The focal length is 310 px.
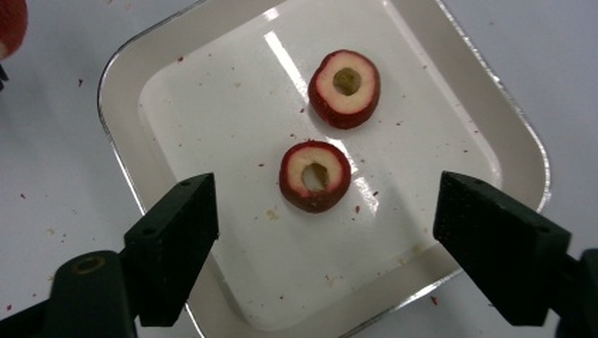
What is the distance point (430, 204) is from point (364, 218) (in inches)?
1.15

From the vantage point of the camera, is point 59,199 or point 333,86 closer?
point 333,86

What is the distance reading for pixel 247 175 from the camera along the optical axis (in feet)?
0.454

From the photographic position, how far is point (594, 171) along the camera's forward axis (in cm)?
13.3

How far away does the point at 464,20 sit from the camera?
14.7 centimetres

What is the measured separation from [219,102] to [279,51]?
3.8 centimetres

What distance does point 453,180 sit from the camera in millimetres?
83

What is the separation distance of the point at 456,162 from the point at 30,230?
0.198 m

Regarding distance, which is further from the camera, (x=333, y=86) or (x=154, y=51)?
(x=154, y=51)

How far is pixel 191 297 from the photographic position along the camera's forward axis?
119mm

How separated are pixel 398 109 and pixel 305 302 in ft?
0.309

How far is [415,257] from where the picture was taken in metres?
0.129

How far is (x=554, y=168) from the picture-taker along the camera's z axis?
134 mm

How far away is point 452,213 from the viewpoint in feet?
0.279

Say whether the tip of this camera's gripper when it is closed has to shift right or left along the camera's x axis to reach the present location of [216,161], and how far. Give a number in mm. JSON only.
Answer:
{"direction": "left", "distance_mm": 46}

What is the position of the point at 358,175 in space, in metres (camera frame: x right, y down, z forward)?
(0.027, 0.003, 0.135)

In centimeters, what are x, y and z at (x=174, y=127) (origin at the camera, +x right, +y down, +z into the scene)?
(-5.9, -1.9, 14.4)

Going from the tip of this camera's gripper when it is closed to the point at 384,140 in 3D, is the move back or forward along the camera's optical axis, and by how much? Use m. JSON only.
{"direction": "forward", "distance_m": 0.025}

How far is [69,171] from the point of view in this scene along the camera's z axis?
14.7 centimetres

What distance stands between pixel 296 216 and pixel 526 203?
91mm

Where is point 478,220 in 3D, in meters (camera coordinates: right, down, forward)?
(0.044, 0.013, 0.075)

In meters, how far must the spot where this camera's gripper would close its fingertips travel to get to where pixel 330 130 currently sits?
0.036

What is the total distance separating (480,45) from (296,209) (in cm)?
11.6

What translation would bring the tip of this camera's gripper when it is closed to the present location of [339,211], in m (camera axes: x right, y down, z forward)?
(0.009, 0.012, 0.021)
